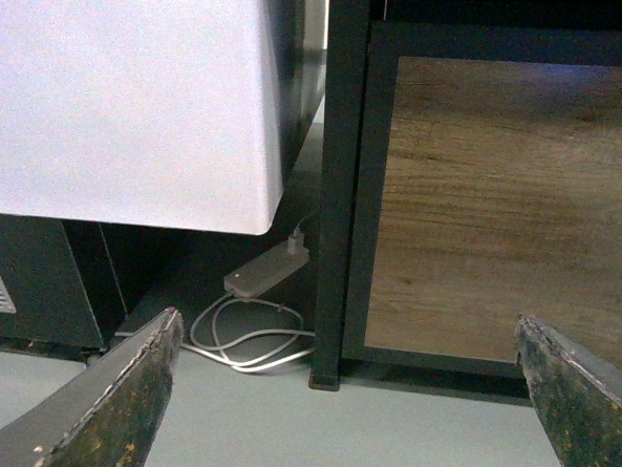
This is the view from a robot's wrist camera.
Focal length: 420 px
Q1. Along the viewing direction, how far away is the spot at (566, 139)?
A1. roughly 0.42 metres

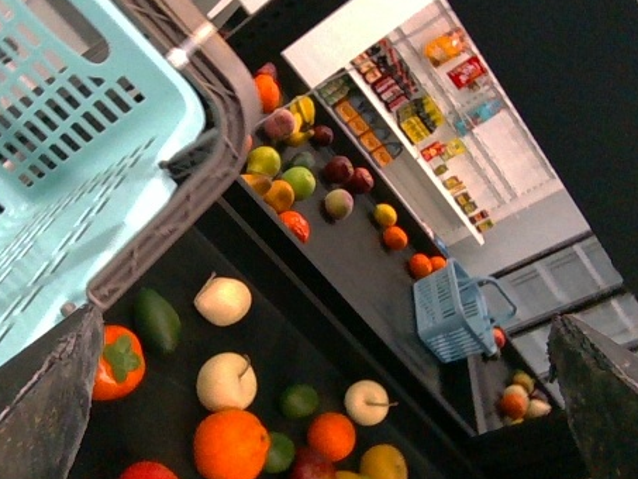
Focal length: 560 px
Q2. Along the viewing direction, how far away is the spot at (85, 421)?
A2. roughly 0.09 metres

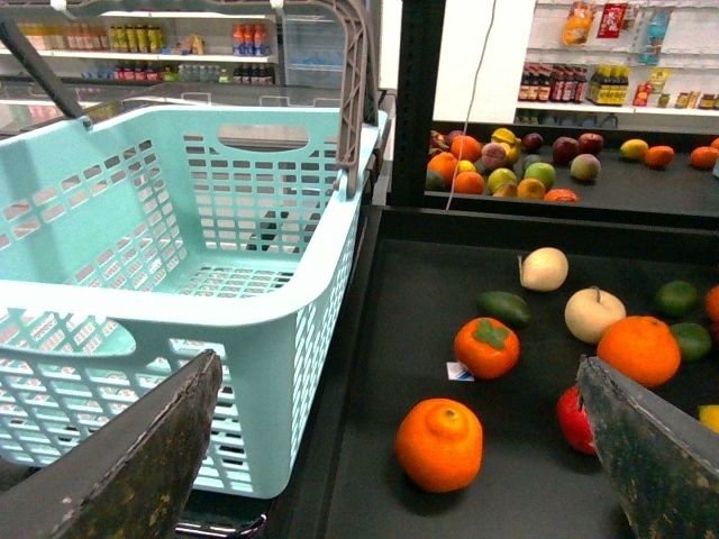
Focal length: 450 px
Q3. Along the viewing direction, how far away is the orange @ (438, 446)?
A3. roughly 0.44 metres

